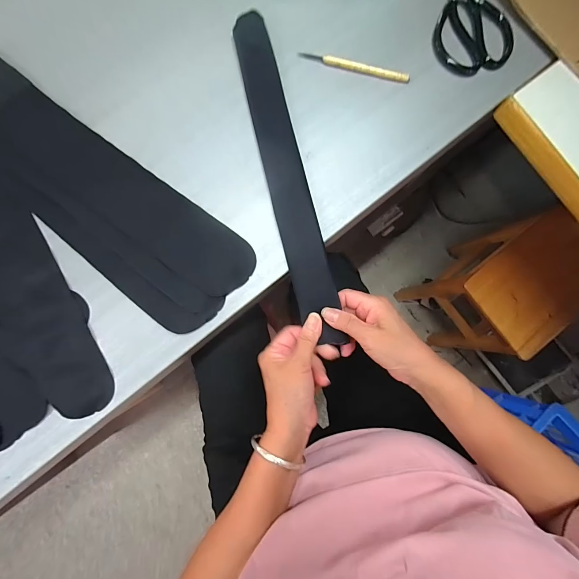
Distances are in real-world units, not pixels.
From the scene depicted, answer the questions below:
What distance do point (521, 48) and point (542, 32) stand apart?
3.4cm

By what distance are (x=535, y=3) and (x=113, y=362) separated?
0.695 meters

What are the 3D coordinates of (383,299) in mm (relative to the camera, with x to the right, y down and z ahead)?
(106, 11, 353)

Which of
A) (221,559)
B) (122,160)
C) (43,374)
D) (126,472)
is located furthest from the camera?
(126,472)

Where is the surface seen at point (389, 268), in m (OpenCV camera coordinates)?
(0.365, -0.075, 1.137)

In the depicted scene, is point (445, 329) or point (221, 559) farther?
point (445, 329)

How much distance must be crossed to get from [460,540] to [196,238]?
0.369 metres

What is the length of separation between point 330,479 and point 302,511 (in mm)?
47

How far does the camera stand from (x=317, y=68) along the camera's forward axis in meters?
0.403

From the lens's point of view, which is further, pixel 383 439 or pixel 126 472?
pixel 126 472

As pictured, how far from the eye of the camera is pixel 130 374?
35.9 cm

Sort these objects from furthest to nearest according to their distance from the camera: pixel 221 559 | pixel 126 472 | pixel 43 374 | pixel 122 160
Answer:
pixel 126 472
pixel 122 160
pixel 43 374
pixel 221 559

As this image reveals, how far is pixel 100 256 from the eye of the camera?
360 mm

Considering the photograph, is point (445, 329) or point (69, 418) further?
point (445, 329)

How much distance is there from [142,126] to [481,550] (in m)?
0.527

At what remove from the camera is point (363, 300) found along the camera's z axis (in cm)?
35.8

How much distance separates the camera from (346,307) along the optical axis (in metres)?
0.378

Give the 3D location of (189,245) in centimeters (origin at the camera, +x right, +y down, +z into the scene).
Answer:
(-12.0, -5.3, 37.5)

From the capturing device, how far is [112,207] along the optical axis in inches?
14.27

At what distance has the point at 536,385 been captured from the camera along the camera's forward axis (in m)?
1.040

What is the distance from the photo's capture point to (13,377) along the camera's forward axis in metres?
0.337

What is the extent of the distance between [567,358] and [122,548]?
1.561 metres

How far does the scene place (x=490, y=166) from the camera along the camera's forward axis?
1.118 meters
